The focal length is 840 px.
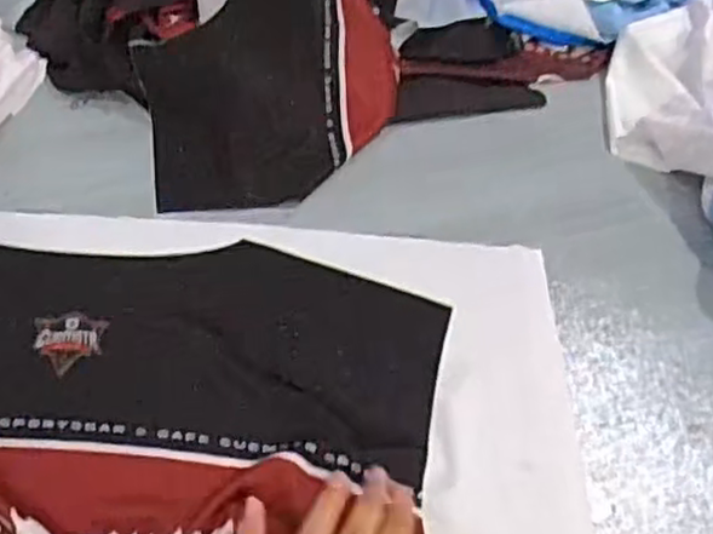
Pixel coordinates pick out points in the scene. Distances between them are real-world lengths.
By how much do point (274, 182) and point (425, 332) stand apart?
0.510ft

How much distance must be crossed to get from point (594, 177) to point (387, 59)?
0.597ft

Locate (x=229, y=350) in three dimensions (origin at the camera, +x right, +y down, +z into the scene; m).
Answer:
(-0.076, 0.050, 0.499)

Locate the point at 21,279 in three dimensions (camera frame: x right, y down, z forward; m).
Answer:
(-0.209, 0.008, 0.506)

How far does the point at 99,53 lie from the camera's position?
2.043ft

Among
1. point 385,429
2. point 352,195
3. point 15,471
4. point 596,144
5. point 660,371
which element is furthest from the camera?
point 596,144

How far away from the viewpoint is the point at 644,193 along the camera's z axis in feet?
2.095

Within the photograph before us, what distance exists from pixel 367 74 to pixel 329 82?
0.102 ft

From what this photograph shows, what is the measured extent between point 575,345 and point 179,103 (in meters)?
0.326

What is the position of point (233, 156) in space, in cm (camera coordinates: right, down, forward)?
(-9.0, -8.1, 60.3)

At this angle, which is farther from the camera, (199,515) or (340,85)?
(340,85)

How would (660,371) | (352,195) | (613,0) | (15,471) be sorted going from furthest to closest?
(613,0)
(352,195)
(660,371)
(15,471)

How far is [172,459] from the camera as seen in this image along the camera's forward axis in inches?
17.64

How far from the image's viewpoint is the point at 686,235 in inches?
24.05

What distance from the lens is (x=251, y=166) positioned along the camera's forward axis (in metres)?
0.598

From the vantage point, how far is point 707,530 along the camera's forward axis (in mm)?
472

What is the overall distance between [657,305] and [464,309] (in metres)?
0.134

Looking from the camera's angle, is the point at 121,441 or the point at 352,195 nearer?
the point at 121,441

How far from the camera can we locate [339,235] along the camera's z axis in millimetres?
564

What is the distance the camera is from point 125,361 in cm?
48.3

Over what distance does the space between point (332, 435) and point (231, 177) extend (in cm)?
21.2

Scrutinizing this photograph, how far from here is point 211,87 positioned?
62.1 centimetres
